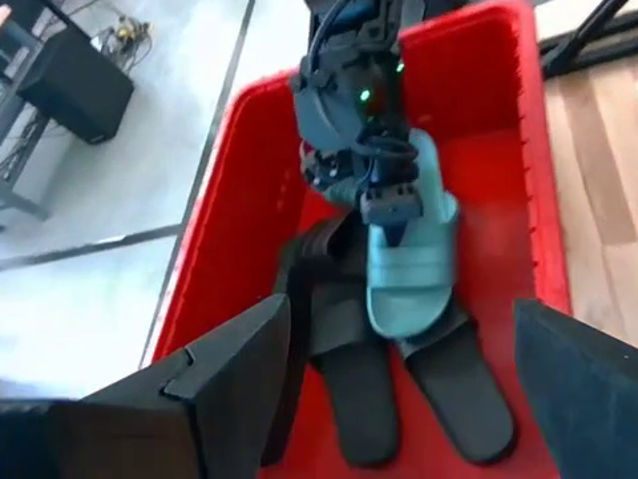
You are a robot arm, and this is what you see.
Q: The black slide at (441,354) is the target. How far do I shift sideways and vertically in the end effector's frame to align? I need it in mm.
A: right: 72mm; down: 237mm
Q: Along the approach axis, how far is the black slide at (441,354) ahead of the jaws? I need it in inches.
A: ~13.1in
